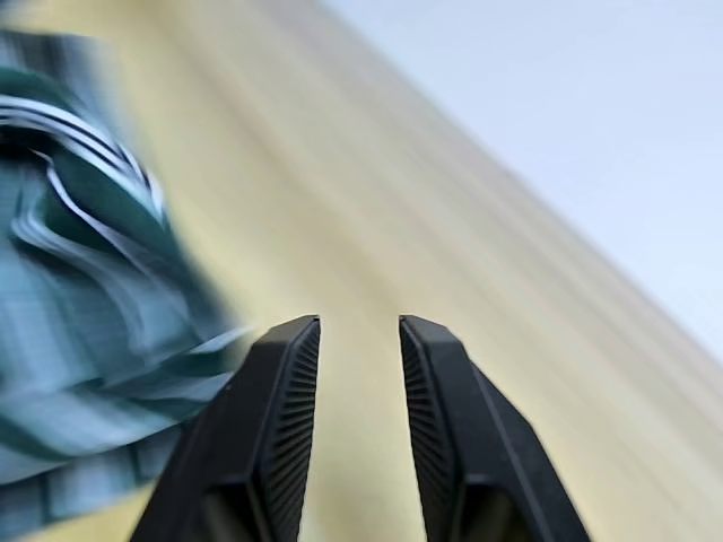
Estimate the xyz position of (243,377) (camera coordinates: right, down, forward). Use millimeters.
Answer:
(-23, 17, 67)

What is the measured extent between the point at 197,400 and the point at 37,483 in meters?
0.050

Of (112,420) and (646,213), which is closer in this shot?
(112,420)

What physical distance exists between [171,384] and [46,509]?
0.049 metres

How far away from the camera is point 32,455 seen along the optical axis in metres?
0.104

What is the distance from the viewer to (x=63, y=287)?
0.452ft

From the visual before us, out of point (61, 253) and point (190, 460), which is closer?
point (190, 460)

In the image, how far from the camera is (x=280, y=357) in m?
0.071

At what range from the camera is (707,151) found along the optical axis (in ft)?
1.492

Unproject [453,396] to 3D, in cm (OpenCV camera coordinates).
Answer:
(1.7, 1.9, 6.2)

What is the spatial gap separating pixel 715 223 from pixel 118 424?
27.03 inches

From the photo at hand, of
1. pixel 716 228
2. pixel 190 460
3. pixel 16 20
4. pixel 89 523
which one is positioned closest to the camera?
pixel 190 460

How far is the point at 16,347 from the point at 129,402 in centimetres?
4.3

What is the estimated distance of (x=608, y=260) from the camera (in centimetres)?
55.3

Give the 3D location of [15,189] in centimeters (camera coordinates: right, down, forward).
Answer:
(-15.4, -4.6, 15.0)

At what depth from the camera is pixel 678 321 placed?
520 mm

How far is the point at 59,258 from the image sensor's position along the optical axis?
0.143m

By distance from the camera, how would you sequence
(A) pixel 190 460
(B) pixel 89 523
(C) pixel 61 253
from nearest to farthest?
(A) pixel 190 460, (B) pixel 89 523, (C) pixel 61 253

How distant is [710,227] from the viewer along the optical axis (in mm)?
472

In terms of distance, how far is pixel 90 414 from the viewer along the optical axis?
117mm

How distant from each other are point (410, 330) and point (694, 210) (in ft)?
2.035

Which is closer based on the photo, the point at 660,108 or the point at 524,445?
the point at 524,445

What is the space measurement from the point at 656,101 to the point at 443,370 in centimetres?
64.8
